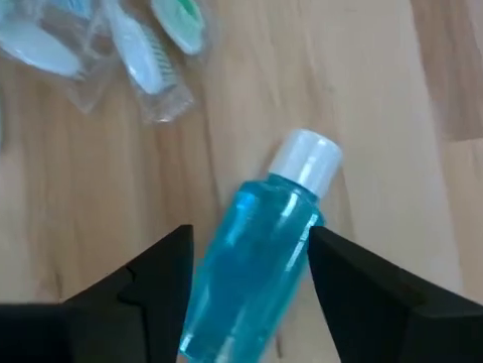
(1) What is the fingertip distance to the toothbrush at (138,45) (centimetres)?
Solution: roughly 8.4 centimeters
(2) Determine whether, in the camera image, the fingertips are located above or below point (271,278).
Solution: above
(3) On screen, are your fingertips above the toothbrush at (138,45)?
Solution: no
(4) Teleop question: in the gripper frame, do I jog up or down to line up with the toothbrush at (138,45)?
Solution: up
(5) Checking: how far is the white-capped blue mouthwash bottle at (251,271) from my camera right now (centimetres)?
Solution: roughly 11.9 centimeters
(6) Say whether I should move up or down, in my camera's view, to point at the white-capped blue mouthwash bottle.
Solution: down
